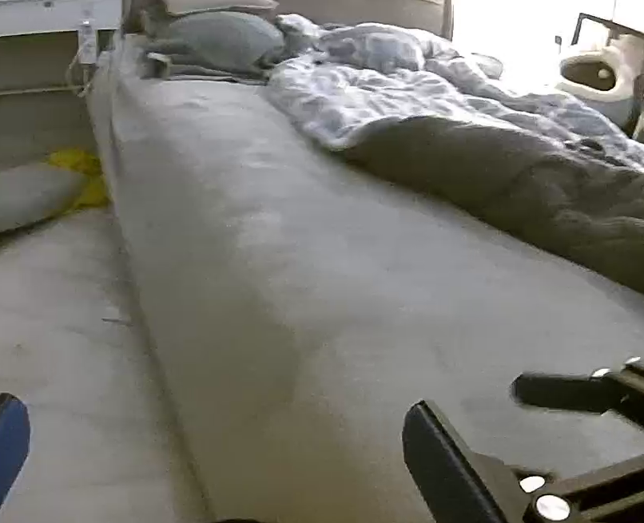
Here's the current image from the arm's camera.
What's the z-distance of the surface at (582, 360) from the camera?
About 37.9 cm.

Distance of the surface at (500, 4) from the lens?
About 230.8 cm.

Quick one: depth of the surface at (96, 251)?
About 115.7 cm.

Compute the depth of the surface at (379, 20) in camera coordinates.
About 191.1 cm.

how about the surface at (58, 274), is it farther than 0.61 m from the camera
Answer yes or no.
Yes.

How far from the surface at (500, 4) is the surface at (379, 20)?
About 92.9 cm.

